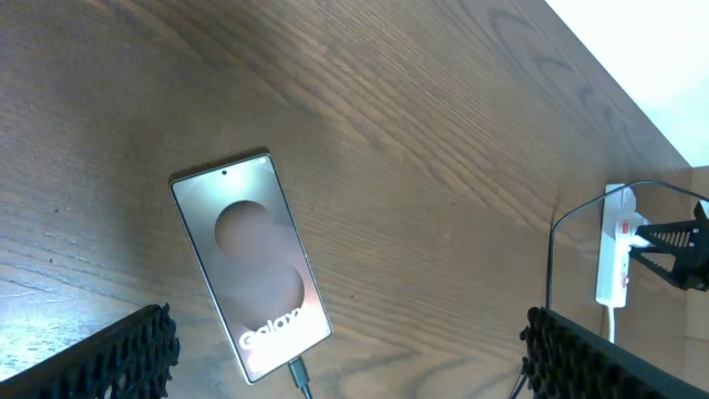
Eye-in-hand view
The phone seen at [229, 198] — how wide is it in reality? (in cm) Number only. 7.8
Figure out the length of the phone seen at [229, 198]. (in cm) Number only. 16.0
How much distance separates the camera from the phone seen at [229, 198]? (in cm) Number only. 26.9
